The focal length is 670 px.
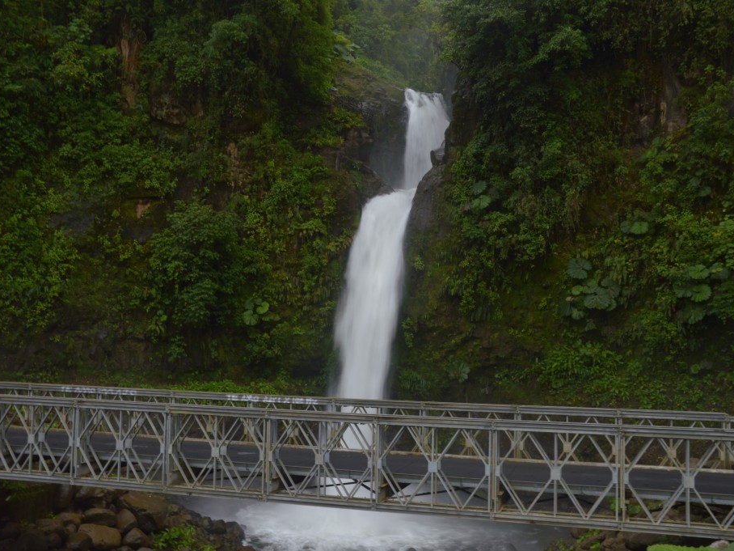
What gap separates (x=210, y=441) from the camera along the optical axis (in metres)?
10.5

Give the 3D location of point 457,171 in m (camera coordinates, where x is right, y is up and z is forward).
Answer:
(2.83, 3.25, 20.67)

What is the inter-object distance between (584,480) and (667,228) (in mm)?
9591

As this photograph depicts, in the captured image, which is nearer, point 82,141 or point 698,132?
point 698,132

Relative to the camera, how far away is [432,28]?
1212 inches

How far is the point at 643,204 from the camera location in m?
18.3

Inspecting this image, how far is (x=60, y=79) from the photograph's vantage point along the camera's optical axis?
2257 centimetres

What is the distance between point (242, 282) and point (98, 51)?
989 centimetres

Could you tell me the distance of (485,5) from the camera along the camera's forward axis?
1961 cm

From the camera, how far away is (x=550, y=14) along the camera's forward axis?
1937cm

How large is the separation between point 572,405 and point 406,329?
204 inches

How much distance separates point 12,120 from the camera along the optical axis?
21698 millimetres

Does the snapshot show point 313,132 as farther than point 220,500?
Yes

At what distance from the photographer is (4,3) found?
73.5 feet

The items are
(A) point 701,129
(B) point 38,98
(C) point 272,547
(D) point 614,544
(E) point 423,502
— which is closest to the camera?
(E) point 423,502

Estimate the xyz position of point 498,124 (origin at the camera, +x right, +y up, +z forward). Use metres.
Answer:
(4.01, 4.62, 20.24)

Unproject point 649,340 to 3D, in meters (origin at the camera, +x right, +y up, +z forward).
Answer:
(7.18, -1.64, 16.78)

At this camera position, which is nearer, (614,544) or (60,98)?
(614,544)

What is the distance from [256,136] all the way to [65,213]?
6.76 meters

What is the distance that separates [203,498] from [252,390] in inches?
135

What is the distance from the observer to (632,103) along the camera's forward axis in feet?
64.4

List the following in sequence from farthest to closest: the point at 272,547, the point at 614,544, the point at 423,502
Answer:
the point at 272,547 > the point at 614,544 > the point at 423,502

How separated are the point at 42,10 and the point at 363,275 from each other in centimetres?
1451
